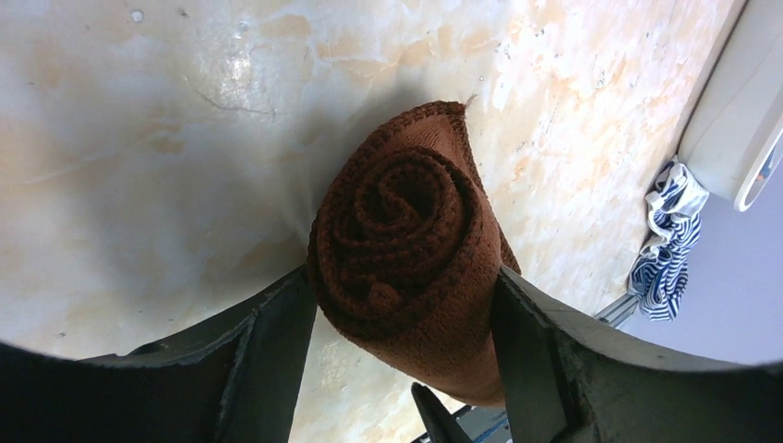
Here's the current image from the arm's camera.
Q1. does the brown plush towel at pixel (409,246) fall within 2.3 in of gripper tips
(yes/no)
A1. yes

